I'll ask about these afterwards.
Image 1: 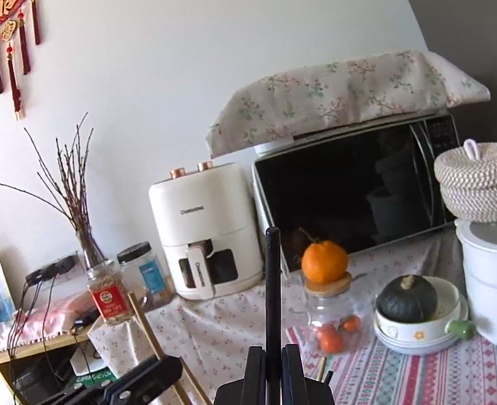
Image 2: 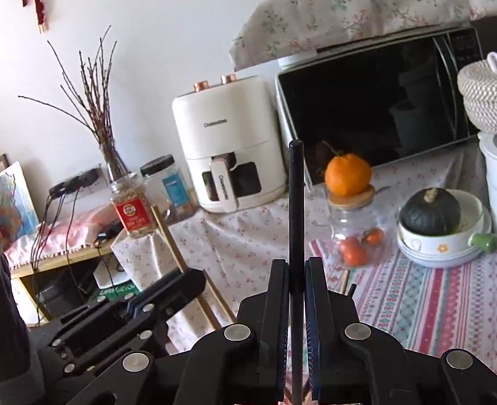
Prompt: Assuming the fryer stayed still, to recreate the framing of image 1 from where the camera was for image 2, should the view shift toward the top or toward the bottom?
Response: toward the top

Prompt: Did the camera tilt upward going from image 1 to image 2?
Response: no

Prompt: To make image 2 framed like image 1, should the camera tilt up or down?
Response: up

